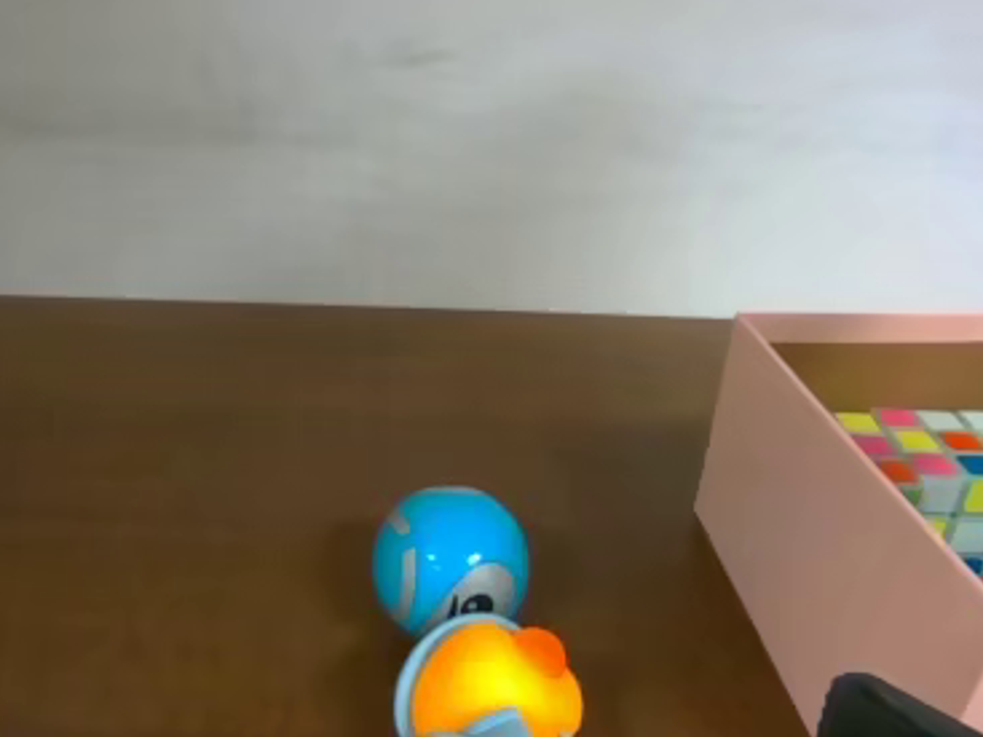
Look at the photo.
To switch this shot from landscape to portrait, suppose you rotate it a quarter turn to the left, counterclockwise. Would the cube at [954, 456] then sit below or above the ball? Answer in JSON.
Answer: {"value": "above"}
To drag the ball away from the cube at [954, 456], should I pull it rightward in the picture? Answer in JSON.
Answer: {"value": "no"}
